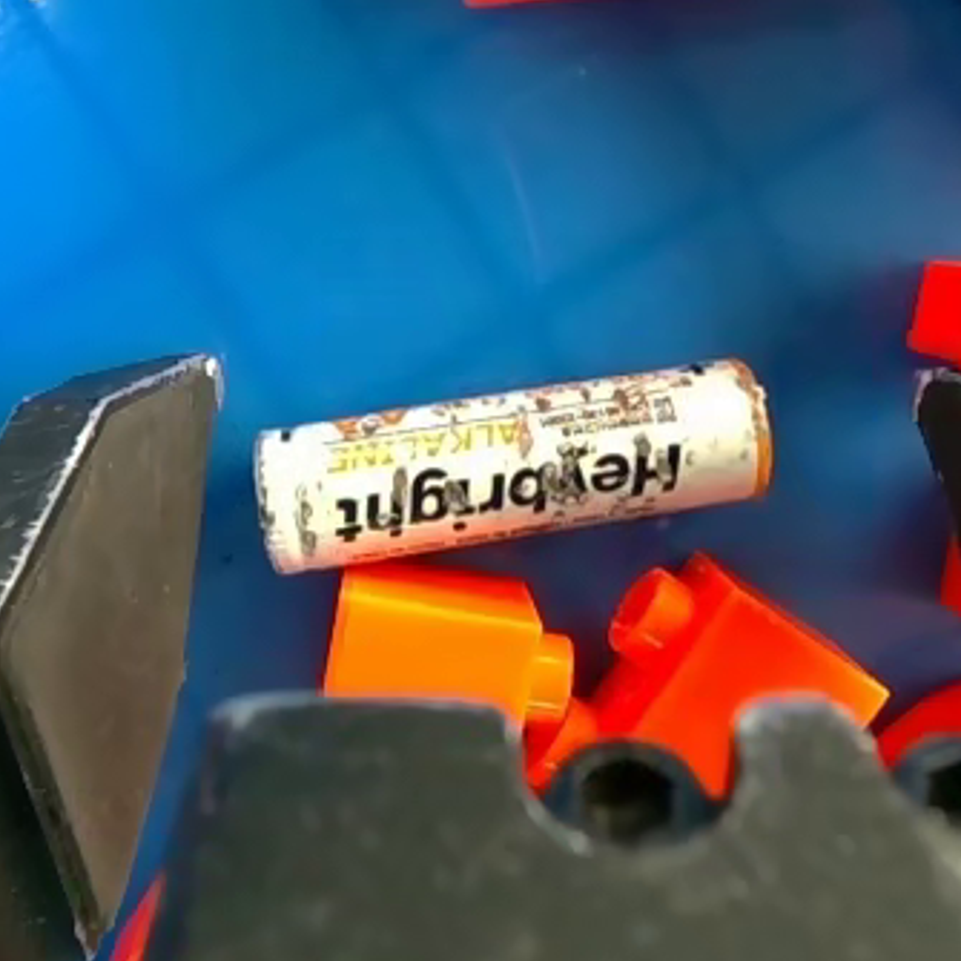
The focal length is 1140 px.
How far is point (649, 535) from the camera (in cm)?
12.0
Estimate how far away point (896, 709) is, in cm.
12.3
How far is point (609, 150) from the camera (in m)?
0.116
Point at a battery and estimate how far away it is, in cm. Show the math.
Position in the image: (489, 469)
Endpoints: (259, 506), (768, 422)
Size in pixels = sqrt((768 - 259)^2 + (506 - 422)^2) = 516 px
Actual size: about 4.8 cm
Distance = focal length * actual size / size in pixels = 1140 * 4.8 / 516 = 10.6 cm
